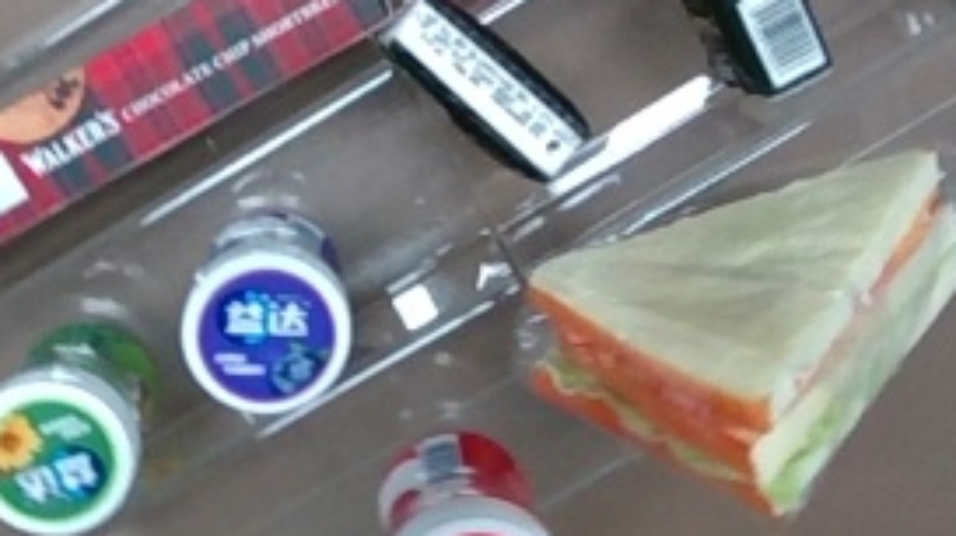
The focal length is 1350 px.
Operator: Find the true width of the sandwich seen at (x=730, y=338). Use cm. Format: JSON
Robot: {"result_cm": 12.4}
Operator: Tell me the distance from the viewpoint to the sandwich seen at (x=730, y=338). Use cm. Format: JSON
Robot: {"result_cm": 37.2}
